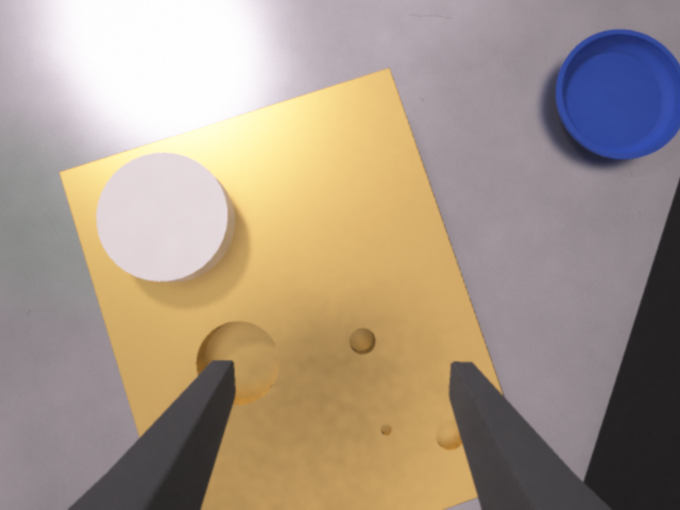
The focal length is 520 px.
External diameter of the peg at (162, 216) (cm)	5
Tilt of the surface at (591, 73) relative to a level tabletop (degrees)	0
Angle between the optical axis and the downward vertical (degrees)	4
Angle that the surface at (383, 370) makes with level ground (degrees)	0
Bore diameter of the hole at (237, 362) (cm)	3
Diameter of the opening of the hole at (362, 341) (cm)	1
